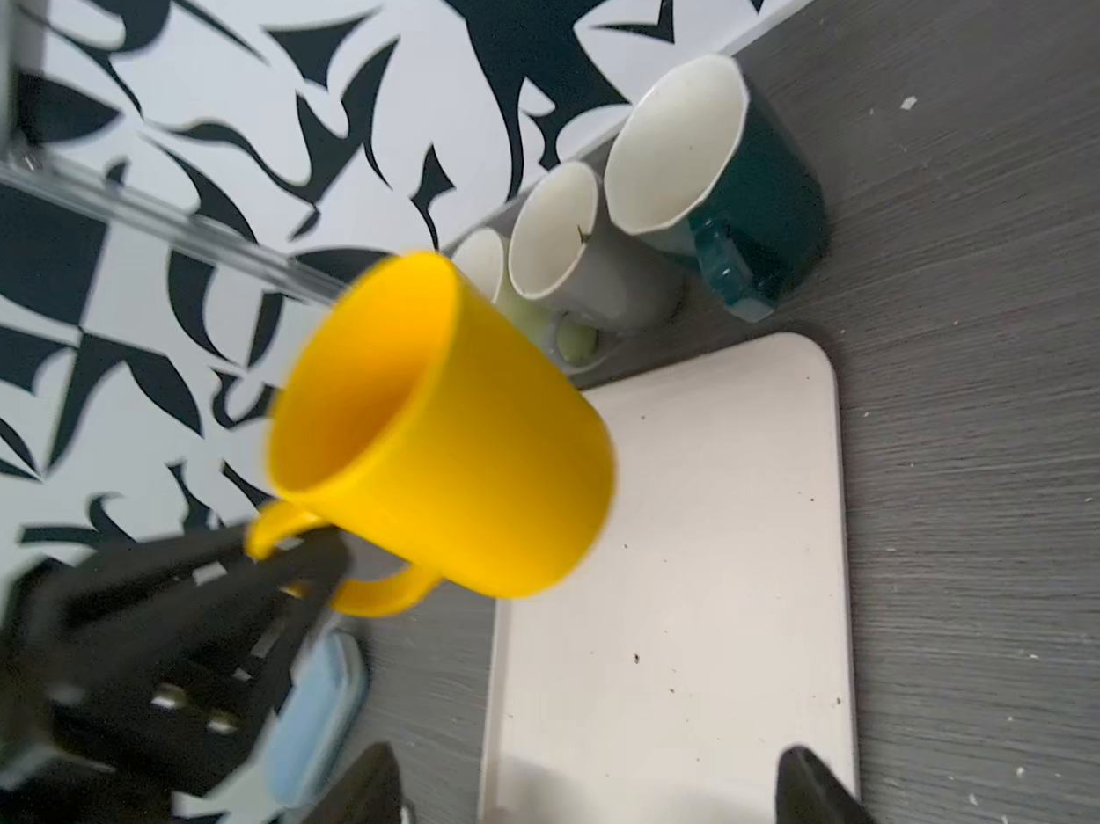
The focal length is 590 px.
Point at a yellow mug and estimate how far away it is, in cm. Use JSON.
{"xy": [441, 444], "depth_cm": 15.7}
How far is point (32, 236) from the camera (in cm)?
65.5
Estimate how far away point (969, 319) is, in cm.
27.8
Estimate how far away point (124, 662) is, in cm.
16.7
